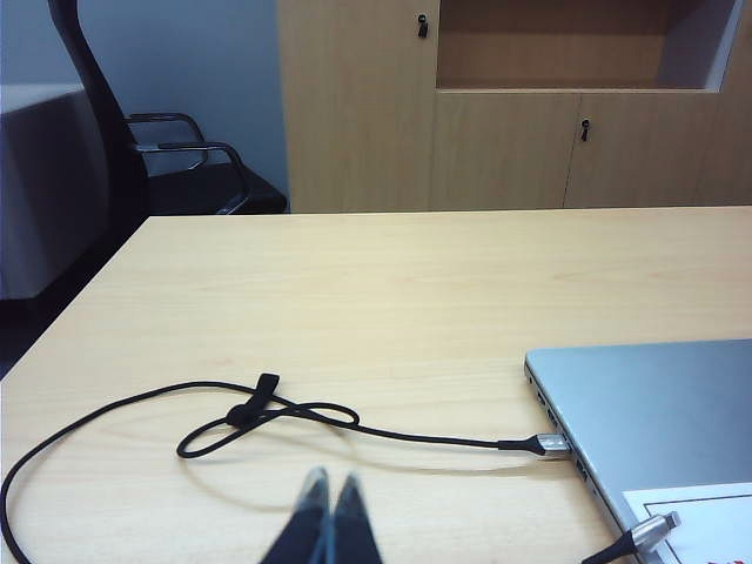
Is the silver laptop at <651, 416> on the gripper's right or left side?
right

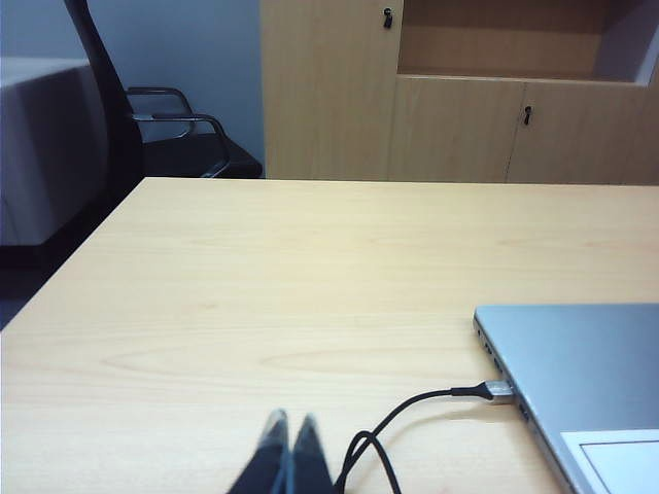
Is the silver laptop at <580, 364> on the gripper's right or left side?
right

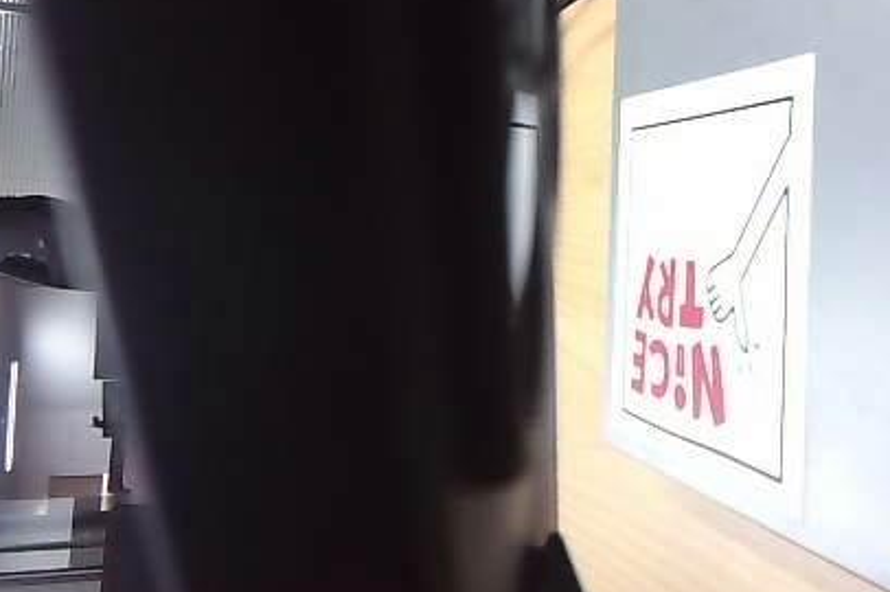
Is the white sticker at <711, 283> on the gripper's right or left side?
right

